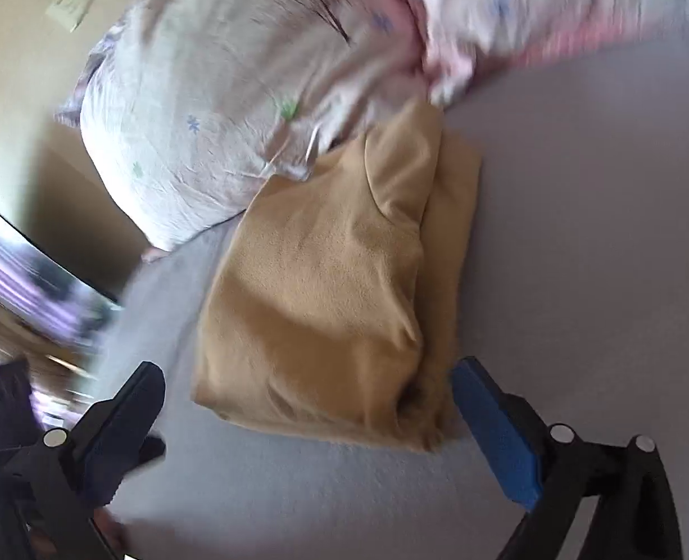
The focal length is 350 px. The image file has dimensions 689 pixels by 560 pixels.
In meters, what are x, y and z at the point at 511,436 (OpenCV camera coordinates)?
(0.045, 0.042, 0.077)

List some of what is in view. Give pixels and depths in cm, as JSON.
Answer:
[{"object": "garment", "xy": [332, 291], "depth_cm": 17.4}]

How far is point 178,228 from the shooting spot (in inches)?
18.49

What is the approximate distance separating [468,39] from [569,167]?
167 mm

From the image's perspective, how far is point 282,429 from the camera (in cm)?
18.2

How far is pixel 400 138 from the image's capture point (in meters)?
0.213

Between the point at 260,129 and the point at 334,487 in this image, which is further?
the point at 260,129

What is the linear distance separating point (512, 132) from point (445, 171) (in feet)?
0.275

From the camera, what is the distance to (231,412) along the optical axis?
203mm

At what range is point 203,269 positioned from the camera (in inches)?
16.58

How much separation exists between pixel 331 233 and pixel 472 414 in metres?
0.125

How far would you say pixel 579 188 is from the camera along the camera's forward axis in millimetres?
178

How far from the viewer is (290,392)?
0.162 metres

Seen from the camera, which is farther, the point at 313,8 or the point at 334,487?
the point at 313,8

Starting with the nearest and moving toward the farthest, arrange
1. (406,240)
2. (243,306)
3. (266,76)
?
(406,240) → (243,306) → (266,76)

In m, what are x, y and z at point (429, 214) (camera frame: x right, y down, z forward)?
(0.046, -0.035, 0.179)

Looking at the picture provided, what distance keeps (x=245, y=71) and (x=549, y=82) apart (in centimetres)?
29.6

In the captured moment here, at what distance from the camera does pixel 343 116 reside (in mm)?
307
